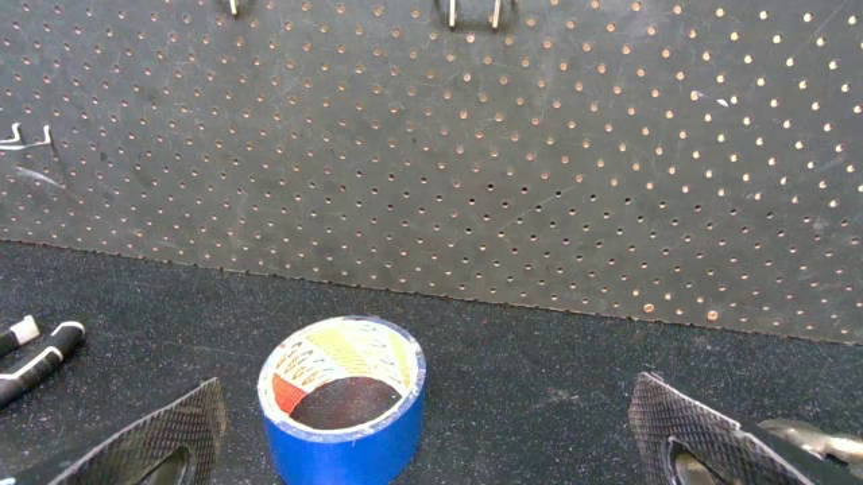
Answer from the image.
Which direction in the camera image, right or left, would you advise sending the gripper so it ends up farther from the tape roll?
right
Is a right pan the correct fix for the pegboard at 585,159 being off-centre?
yes
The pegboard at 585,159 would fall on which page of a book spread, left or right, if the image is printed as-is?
right
